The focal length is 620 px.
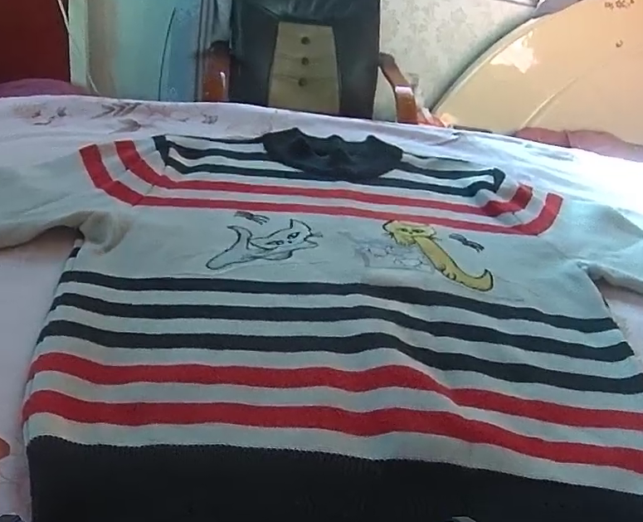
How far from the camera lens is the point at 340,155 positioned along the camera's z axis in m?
0.688

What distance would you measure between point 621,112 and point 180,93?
59.37 inches

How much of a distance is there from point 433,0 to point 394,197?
5.038 ft

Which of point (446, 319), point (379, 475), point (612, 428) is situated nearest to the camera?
point (379, 475)

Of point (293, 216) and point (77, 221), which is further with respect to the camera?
point (293, 216)

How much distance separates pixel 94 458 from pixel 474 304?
0.309 m

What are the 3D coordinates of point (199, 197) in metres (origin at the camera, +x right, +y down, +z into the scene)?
(-0.113, -0.061, 0.577)

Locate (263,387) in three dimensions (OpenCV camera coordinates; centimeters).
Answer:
(-3.5, 7.6, 36.8)

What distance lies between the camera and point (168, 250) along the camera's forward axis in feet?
1.615

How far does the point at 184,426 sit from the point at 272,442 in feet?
0.165

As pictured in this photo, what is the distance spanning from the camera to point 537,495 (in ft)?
1.064

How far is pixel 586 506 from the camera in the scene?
12.62 inches

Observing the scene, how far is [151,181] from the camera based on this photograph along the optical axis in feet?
1.946

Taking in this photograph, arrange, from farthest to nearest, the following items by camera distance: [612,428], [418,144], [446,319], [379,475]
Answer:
[418,144]
[446,319]
[612,428]
[379,475]

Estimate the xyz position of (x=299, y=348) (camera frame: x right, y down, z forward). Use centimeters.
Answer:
(-1.4, 5.7, 40.4)

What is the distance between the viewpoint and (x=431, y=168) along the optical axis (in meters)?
0.711

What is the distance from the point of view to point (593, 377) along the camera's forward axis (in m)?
0.425

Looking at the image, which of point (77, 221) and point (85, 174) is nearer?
point (77, 221)

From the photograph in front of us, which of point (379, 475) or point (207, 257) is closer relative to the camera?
point (379, 475)

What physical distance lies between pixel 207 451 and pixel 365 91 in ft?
5.605

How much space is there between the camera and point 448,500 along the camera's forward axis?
313mm

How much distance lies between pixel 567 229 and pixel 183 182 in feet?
1.327

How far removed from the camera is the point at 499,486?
32.5 cm
